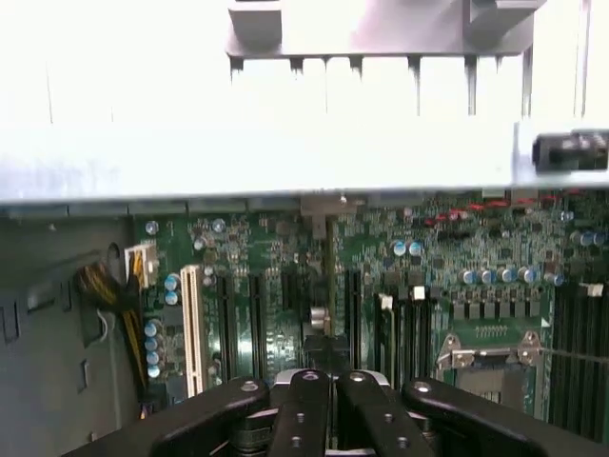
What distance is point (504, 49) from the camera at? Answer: approx. 25.1 cm
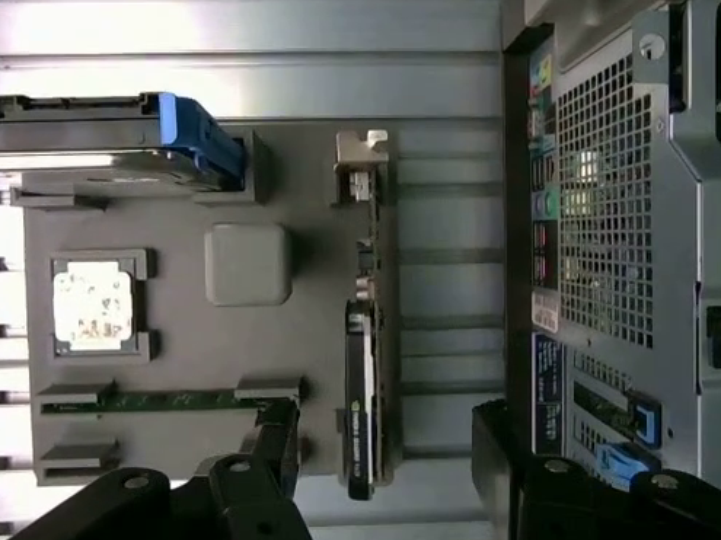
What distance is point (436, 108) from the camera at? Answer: approx. 34.0 cm
